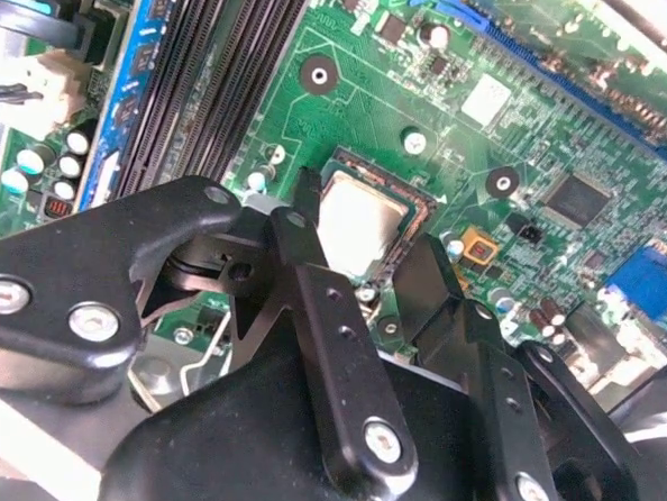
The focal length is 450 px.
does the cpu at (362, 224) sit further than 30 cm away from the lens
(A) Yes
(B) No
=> B
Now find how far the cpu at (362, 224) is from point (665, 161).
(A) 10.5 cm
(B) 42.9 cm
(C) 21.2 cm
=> A
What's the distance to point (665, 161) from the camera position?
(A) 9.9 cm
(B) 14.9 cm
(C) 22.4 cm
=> B
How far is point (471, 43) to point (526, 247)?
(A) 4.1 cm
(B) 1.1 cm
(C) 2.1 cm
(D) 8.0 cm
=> D
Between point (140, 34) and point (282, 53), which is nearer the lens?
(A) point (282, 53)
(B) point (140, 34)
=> B
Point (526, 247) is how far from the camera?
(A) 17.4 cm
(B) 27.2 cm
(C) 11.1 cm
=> A
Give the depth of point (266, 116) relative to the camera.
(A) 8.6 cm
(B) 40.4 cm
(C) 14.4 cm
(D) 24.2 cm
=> C
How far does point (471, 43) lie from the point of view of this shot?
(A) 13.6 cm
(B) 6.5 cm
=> A
